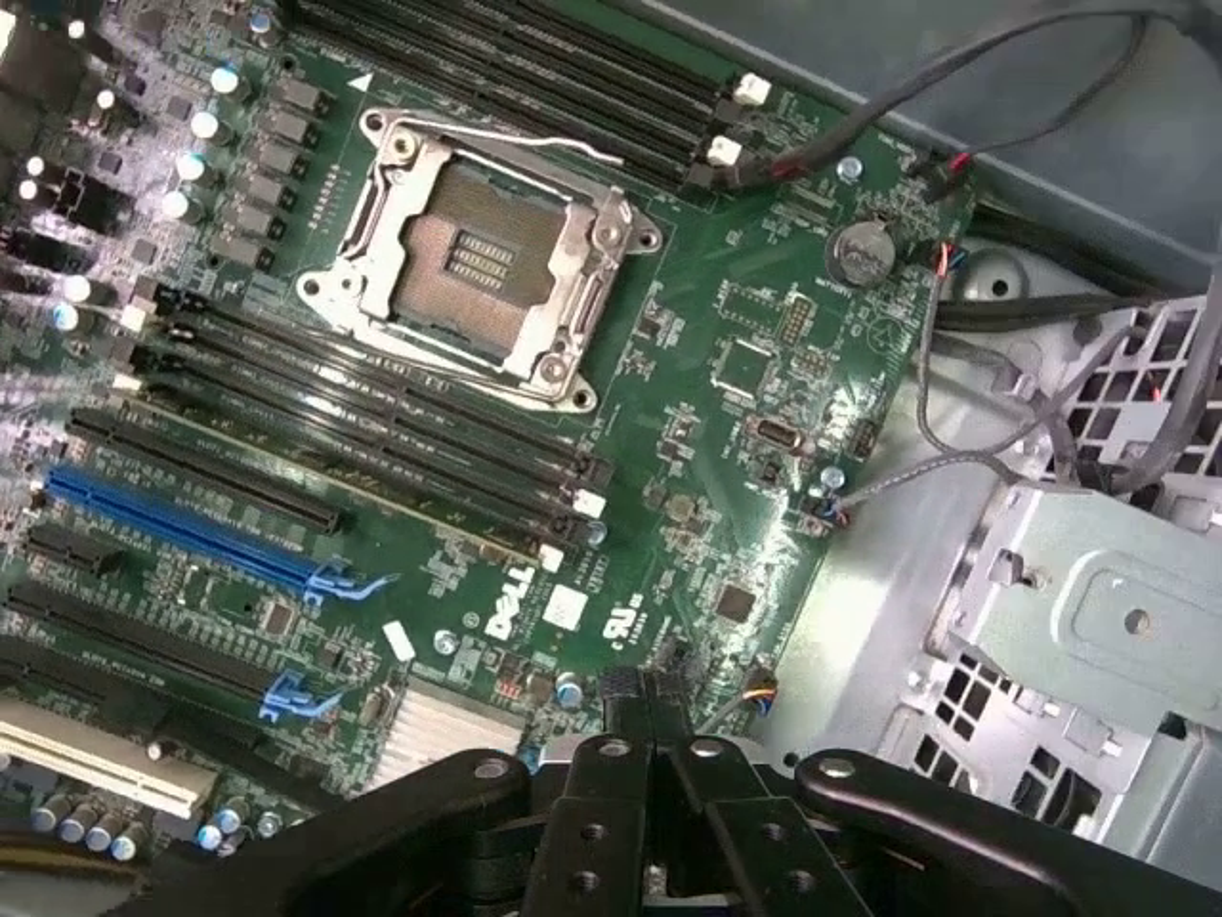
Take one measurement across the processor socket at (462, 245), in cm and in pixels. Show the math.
Physical size ≈ 8.4 cm
Opposite edges: (358, 203), (604, 302)
Apparent size = sqrt((604 - 358)^2 + (302 - 203)^2) = 265 px
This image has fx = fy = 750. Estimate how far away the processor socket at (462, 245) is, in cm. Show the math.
Depth = focal length * physical size / apparent size = 750 * 8.4 / 265 = 23.8 cm
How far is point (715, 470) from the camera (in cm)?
25.2
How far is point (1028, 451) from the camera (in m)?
0.27
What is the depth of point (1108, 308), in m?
0.26
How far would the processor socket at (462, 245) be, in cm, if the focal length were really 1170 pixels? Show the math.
Depth = focal length * physical size / apparent size = 1170 * 8.4 / 265 = 37.1 cm
